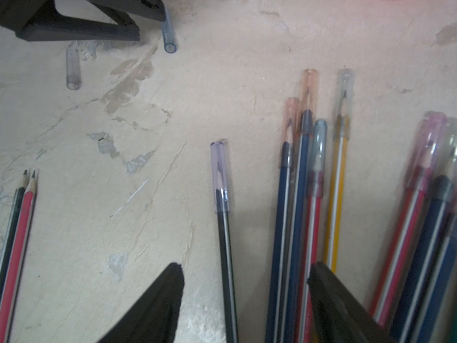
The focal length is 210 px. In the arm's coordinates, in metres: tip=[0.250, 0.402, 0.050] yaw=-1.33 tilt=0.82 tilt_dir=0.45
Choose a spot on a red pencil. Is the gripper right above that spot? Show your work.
Red pencil: at (18, 249)
Going straight down, the gripper lands at: (260, 268)
Offset right in the picture ≈ -0.196 m
Offset up in the picture ≈ 0.007 m
Picture right, in the arm's axes = (cos(yaw), sin(yaw)) = (cos(-1.33), sin(-1.33)) = (0.238, -0.971)
Picture up, in the arm's axes = (-sin(yaw), cos(yaw)) = (0.971, 0.238)
Move = offset right · picture right + offset up · picture up = -0.196 · (0.238, -0.971) + 0.007 · (0.971, 0.238) = (-0.040, 0.192) m
Goal = tip + move = (0.250, 0.402) + (-0.040, 0.192) = (0.210, 0.594) m
Distance to move = √((-0.040)² + 0.192²) = 0.196 m
Lined up (within 0.02 m)? 0.196 ≥ 0.02, so no
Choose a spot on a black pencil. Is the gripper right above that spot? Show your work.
Black pencil: at (18, 193)
Going straight down, the gripper lands at: (260, 268)
Offset right in the picture ≈ -0.210 m
Offset up in the picture ≈ 0.049 m
Picture right, in the arm's axes = (cos(yaw), sin(yaw)) = (cos(-1.33), sin(-1.33)) = (0.238, -0.971)
Picture up, in the arm's axes = (-sin(yaw), cos(yaw)) = (0.971, 0.238)
Move = offset right · picture right + offset up · picture up = -0.210 · (0.238, -0.971) + 0.049 · (0.971, 0.238) = (-0.002, 0.216) m
Goal = tip + move = (0.250, 0.402) + (-0.002, 0.216) = (0.248, 0.618) m
Distance to move = √((-0.002)² + 0.216²) = 0.216 m
Lined up (within 0.02 m)? 0.216 ≥ 0.02, so no
